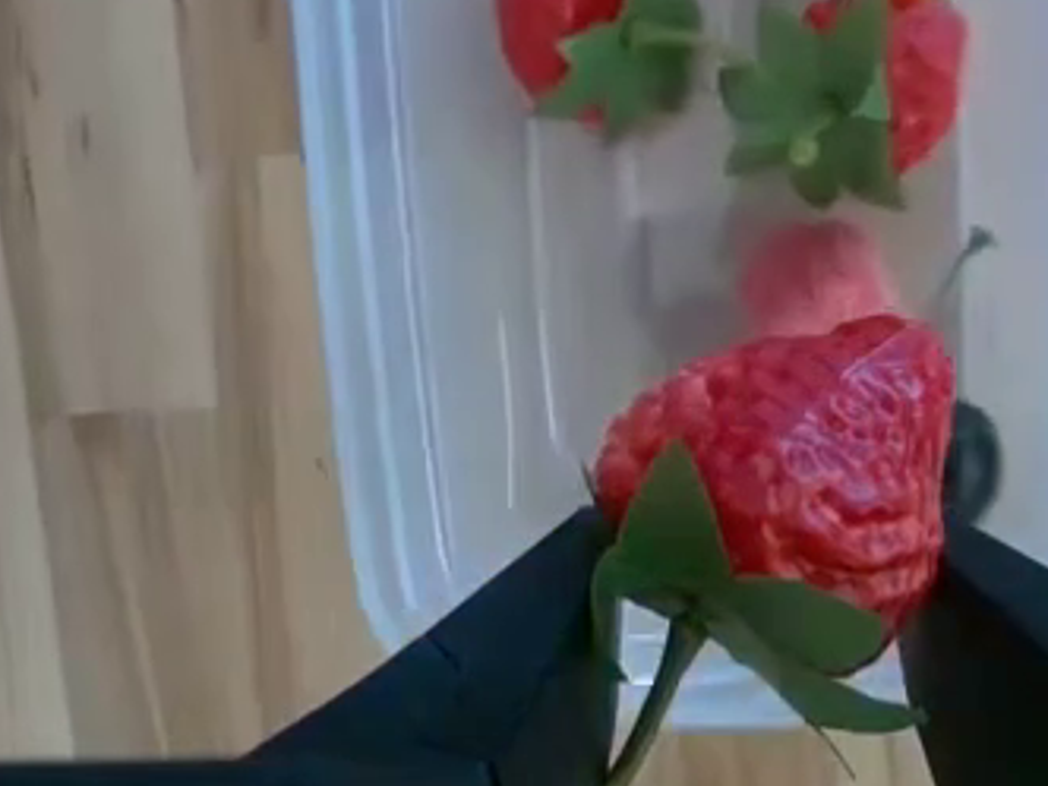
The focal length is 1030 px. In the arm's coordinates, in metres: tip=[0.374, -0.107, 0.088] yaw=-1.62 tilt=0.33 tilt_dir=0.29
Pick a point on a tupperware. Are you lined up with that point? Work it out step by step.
Tupperware: at (730, 244)
Going straight down, the gripper lands at: (773, 548)
Offset right in the picture ≈ -0.010 m
Offset up in the picture ≈ 0.040 m
Picture right, in the arm's axes = (cos(yaw), sin(yaw)) = (cos(-1.62), sin(-1.62)) = (-0.049, -0.999)
Picture up, in the arm's axes = (-sin(yaw), cos(yaw)) = (0.999, -0.049)
Move = offset right × picture right + offset up × picture up = -0.010 × (-0.049, -0.999) + 0.040 × (0.999, -0.049) = (0.040, 0.008) m
New position = tip + move = (0.374, -0.107) + (0.040, 0.008) = (0.414, -0.099) m
Distance to move = √(0.040² + 0.008²) = 0.041 m
Lined up (within 0.02 m)? 0.041 ≥ 0.02, so no
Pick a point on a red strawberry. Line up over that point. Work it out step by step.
Red strawberry: at (793, 462)
Going straight down, the gripper lands at: (773, 548)
Offset right in the picture ≈ 0.002 m
Offset up in the picture ≈ 0.013 m
Picture right, in the arm's axes = (cos(yaw), sin(yaw)) = (cos(-1.62), sin(-1.62)) = (-0.049, -0.999)
Picture up, in the arm's axes = (-sin(yaw), cos(yaw)) = (0.999, -0.049)
Move = offset right × picture right + offset up × picture up = 0.002 × (-0.049, -0.999) + 0.013 × (0.999, -0.049) = (0.013, -0.003) m
New position = tip + move = (0.374, -0.107) + (0.013, -0.003) = (0.387, -0.110) m
Distance to move = √(0.013² + (-0.003)²) = 0.013 m
Lined up before moving (within 0.02 m)? 0.013 < 0.02, so yes
